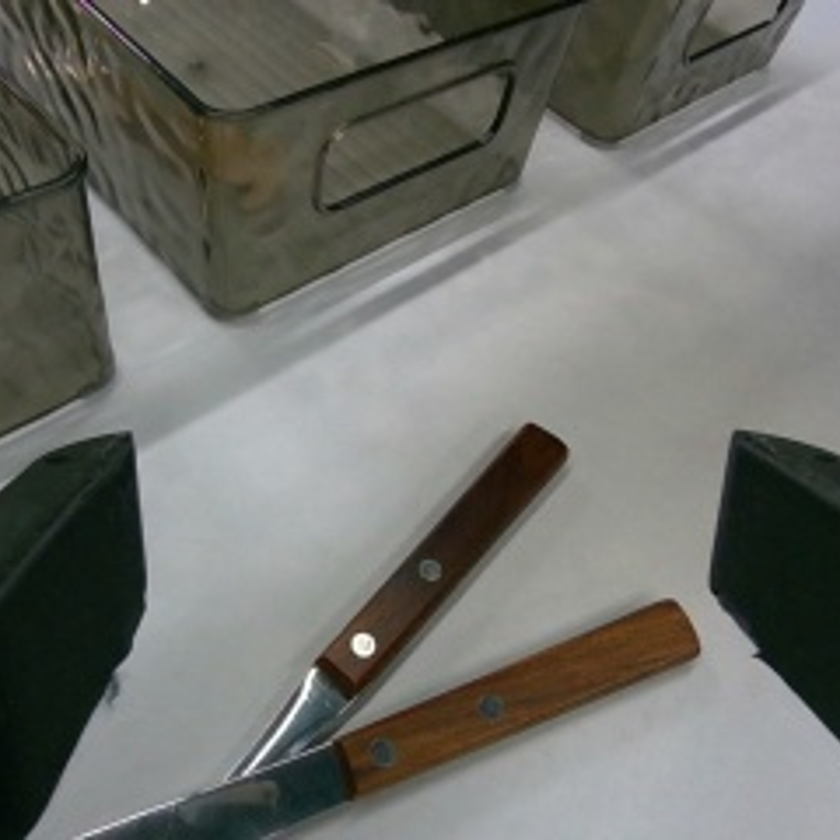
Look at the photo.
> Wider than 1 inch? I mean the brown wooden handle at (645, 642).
nope
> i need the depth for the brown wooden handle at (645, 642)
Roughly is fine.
8 inches
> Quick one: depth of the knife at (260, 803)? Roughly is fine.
6 inches
